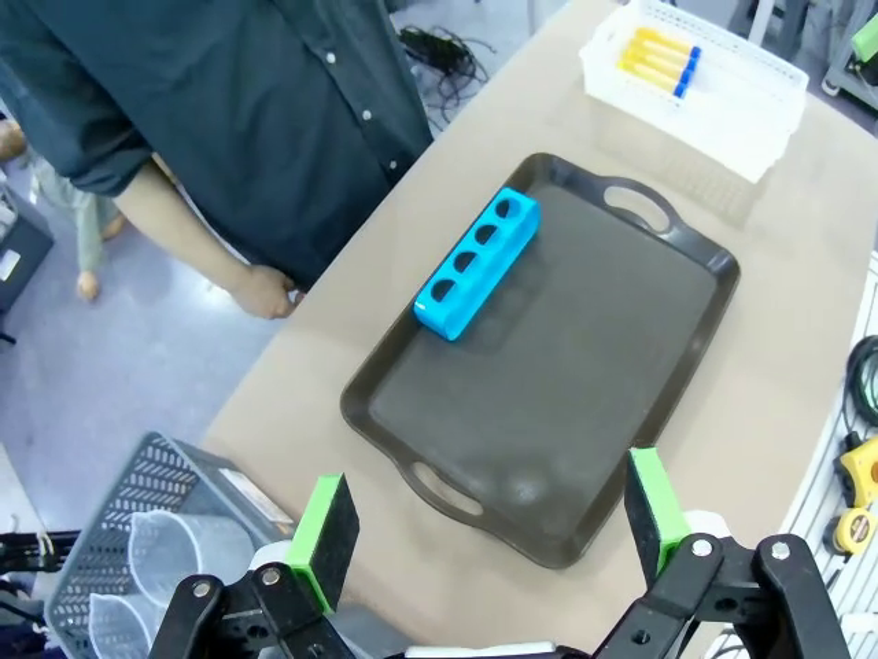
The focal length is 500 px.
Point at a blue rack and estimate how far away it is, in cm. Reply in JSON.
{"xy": [453, 295], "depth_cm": 49.1}
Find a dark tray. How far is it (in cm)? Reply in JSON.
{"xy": [571, 370], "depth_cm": 50.3}
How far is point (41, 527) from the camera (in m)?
1.551
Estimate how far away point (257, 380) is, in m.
0.560
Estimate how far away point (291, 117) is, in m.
0.552
